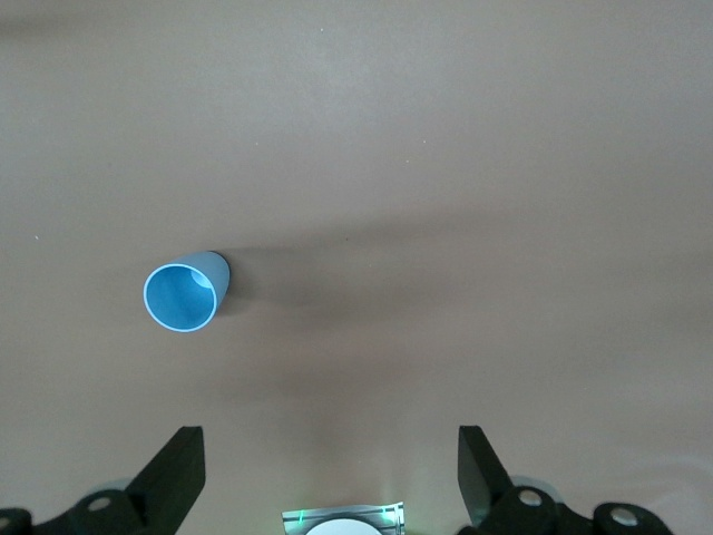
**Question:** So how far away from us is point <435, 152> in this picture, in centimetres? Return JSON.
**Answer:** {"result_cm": 53}

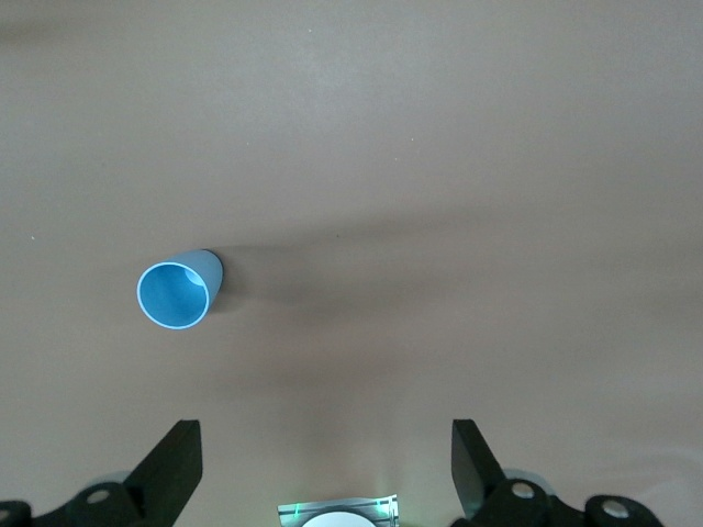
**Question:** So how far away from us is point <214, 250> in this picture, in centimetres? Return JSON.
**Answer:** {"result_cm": 56}

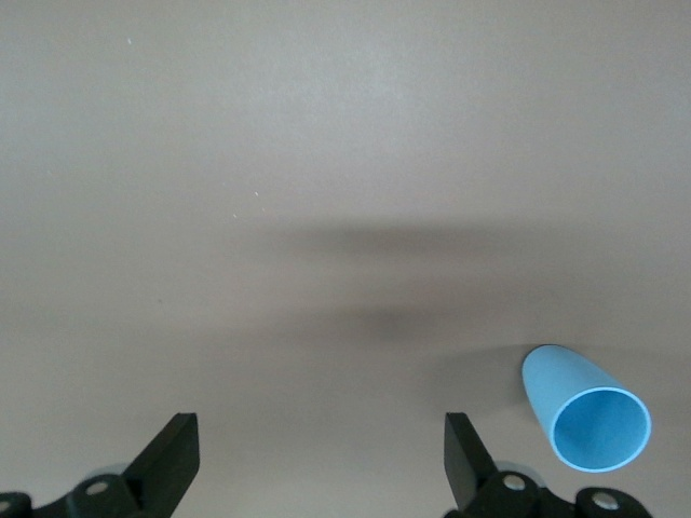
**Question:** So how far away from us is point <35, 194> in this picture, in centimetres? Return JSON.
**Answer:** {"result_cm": 41}

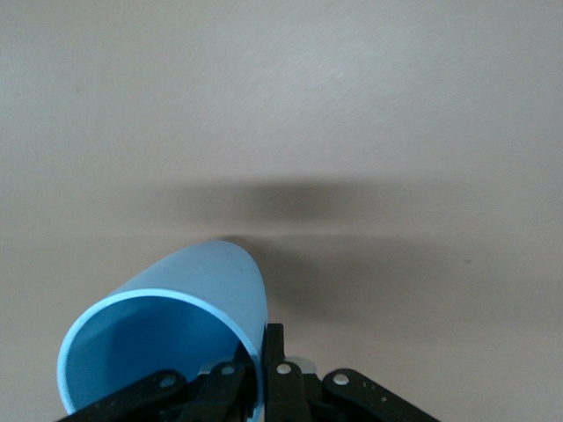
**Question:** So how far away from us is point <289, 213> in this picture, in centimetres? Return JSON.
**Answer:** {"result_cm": 24}

